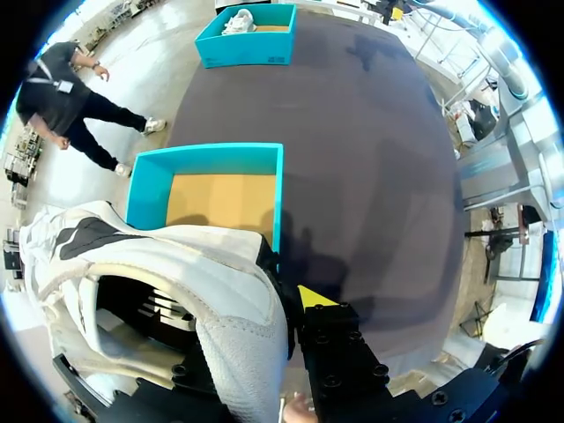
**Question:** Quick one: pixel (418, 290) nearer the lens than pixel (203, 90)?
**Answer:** yes

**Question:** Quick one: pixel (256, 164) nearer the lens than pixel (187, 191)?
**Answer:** yes

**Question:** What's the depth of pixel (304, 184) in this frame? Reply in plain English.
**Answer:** 42.0 cm.

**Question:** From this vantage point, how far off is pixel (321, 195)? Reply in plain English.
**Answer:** Depth: 41.7 cm.

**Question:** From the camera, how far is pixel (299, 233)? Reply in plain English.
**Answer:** Depth: 40.7 cm.

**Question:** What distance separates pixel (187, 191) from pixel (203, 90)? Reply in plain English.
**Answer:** I get 34.3 cm.

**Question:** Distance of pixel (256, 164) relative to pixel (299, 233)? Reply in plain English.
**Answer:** I get 17.2 cm.

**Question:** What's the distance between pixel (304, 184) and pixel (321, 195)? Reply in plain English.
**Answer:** roughly 4.5 cm

